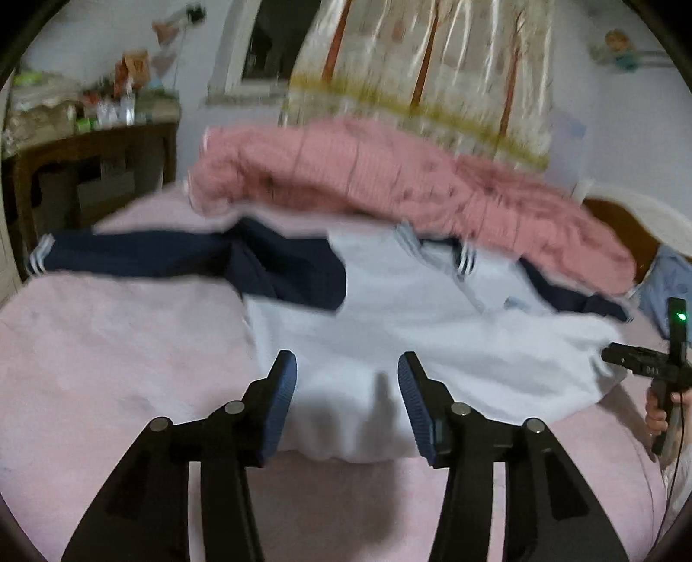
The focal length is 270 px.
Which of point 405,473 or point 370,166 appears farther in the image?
point 370,166

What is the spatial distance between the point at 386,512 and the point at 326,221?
0.51 metres

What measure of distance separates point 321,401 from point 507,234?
67.5 cm

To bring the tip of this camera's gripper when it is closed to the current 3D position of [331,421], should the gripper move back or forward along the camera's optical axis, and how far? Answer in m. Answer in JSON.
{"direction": "forward", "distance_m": 0.024}

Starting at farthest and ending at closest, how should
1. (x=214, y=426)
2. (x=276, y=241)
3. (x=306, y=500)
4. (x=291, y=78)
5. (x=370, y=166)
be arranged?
(x=291, y=78), (x=370, y=166), (x=276, y=241), (x=306, y=500), (x=214, y=426)

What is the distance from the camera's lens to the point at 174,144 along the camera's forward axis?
0.97 metres

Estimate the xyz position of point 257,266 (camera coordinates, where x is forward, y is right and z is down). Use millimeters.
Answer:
(251, -83, -22)

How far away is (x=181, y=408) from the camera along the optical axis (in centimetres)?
15.0

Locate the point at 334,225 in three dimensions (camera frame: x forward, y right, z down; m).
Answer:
(0.522, -0.018, -0.128)

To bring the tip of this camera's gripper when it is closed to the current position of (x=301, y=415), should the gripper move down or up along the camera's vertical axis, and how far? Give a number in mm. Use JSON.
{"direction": "down", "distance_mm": 45}

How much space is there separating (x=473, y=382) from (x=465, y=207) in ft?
1.88

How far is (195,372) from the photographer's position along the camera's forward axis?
0.589 ft

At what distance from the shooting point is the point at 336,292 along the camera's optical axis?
0.29 metres

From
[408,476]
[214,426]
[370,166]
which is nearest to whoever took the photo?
[214,426]

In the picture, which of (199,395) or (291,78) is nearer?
(199,395)

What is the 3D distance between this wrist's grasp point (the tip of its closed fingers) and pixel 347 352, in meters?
0.08

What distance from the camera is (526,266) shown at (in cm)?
47.5

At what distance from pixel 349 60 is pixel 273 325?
1081mm

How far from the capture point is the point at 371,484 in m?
0.13

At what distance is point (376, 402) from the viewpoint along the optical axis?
169mm

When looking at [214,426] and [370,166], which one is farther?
[370,166]

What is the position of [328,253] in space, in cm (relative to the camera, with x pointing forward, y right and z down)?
(36.3, -1.9, -4.8)

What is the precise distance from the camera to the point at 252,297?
23.9cm

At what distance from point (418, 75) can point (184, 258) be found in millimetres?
1239

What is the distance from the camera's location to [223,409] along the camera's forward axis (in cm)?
7.5

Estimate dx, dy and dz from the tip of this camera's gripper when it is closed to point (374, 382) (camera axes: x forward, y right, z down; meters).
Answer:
(0.051, 0.023, 0.032)

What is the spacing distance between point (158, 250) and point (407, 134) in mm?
762
